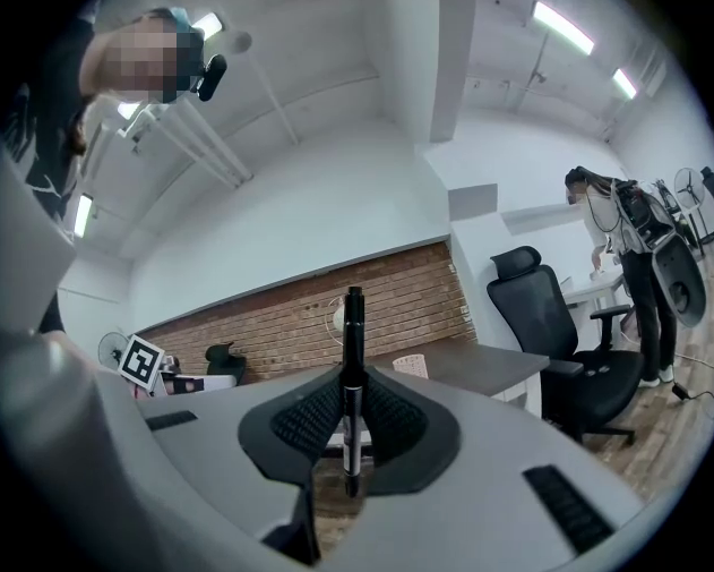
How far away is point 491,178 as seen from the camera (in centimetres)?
88.7

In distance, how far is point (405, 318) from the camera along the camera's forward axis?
3.786 feet

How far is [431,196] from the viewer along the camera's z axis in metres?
1.161

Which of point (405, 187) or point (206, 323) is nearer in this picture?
point (405, 187)

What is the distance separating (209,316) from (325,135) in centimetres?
242.4

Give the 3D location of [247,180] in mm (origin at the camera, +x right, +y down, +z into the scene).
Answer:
(-1328, -1267, 1656)

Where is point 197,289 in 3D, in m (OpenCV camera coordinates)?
(-1.687, 0.044, 1.421)

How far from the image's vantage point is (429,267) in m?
1.204

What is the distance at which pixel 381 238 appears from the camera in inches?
46.15

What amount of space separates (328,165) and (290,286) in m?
1.202

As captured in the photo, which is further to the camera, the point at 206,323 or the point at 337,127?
the point at 337,127

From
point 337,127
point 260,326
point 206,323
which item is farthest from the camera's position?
point 337,127

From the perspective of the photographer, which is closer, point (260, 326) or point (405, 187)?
point (405, 187)

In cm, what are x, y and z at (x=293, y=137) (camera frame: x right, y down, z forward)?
(-74.8, -174.2, 155.7)

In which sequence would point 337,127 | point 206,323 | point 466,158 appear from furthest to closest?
point 337,127
point 206,323
point 466,158

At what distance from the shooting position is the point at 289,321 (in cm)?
130.8

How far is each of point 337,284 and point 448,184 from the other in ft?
3.463

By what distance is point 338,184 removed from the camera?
1.360 m

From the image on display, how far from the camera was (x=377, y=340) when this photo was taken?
1155mm

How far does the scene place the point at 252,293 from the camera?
1426 mm

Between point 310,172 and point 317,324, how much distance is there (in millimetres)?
1427

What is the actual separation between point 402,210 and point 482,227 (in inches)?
23.37

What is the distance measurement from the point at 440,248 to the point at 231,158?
7.600 feet
